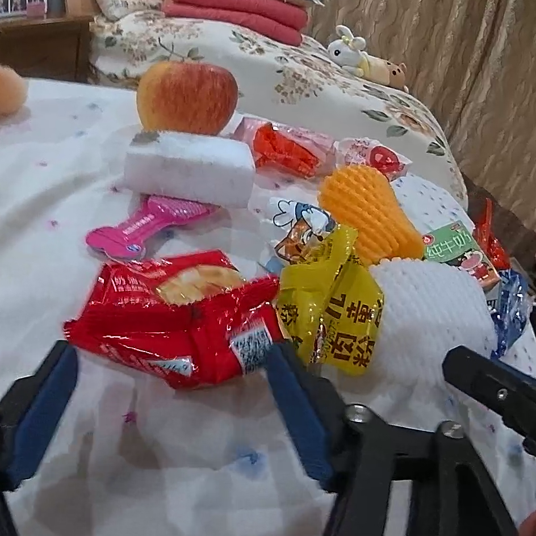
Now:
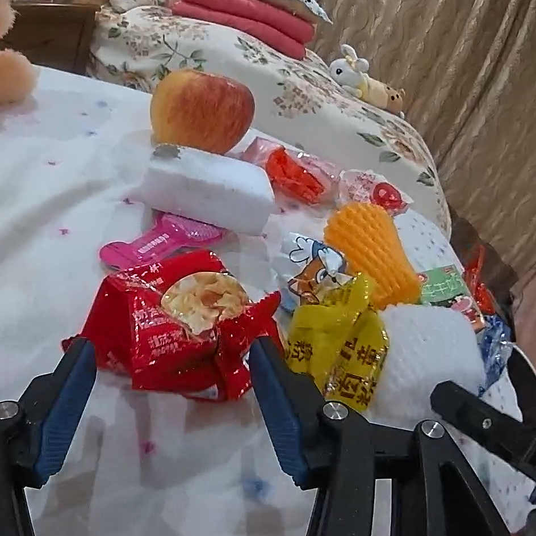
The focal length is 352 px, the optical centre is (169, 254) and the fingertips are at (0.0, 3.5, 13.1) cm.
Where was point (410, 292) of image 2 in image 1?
[410, 249]
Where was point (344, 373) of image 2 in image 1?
[336, 333]
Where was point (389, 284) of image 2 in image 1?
[388, 243]
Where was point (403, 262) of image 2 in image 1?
[402, 220]
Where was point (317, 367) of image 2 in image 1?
[305, 329]
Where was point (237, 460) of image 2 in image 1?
[230, 434]
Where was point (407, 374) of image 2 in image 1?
[410, 333]
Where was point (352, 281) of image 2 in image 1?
[330, 232]
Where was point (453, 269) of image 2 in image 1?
[460, 225]
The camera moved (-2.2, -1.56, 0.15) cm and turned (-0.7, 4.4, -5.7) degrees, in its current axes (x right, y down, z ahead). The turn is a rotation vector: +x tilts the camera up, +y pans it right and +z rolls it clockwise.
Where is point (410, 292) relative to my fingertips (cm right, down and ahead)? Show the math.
Same point in image 1: (410, 249)
Lens distortion: too large to triangulate
Estimated depth ≈ 19.4 cm
Right of the camera ≈ 16.1 cm
Down from the camera ≈ 2.5 cm
From the fingertips = (right, down, depth) - fingertips = (16.1, 2.5, 19.4) - (0.0, 3.5, 13.1) = (16.1, -1.0, 6.3) cm
Between the fingers? no
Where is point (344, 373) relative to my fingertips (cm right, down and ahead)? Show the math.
Same point in image 1: (336, 333)
Lens distortion: too large to triangulate
Estimated depth ≈ 13.3 cm
Right of the camera ≈ 7.6 cm
Down from the camera ≈ 5.2 cm
From the fingertips = (right, down, depth) - fingertips = (7.6, 5.2, 13.3) - (0.0, 3.5, 13.1) = (7.6, 1.7, 0.2) cm
Between the fingers? no
